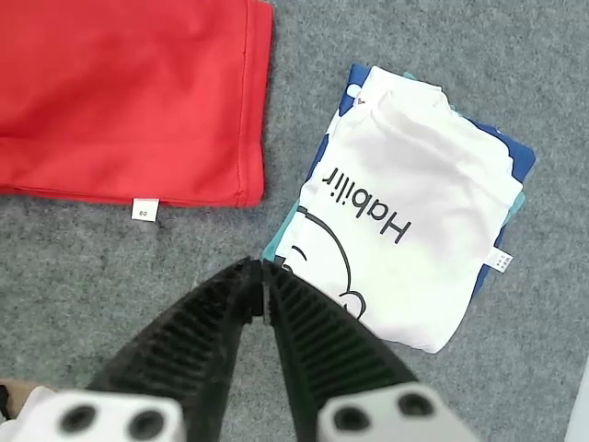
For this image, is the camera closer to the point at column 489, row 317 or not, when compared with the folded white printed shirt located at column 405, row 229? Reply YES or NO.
NO

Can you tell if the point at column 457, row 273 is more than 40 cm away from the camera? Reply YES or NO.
NO

